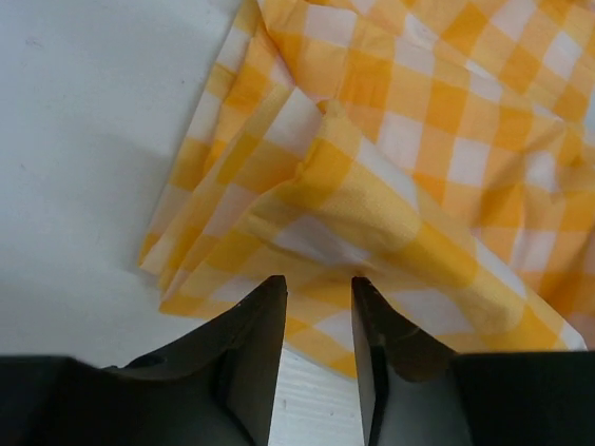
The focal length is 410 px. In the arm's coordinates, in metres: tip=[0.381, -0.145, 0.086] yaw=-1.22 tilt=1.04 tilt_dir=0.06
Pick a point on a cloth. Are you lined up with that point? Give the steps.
Cloth: pixel (385, 133)
Where the gripper would land, going straight down: (322, 284)
Gap right in the image ≈ 0.053 m
Gap up in the image ≈ 0.077 m
Image right, in the arm's axes = (cos(yaw), sin(yaw)) = (cos(-1.22), sin(-1.22)) = (0.344, -0.939)
Image up, in the arm's axes = (-sin(yaw), cos(yaw)) = (0.939, 0.344)
Move = gap right * image right + gap up * image up = 0.053 * (0.344, -0.939) + 0.077 * (0.939, 0.344) = (0.091, -0.023) m
Target = tip + move = (0.381, -0.145) + (0.091, -0.023) = (0.472, -0.168) m
Distance to move = sqrt(0.091^2 + (-0.023)^2) = 0.094 m
Lined up (within 0.02 m)? 0.094 >= 0.02, so no
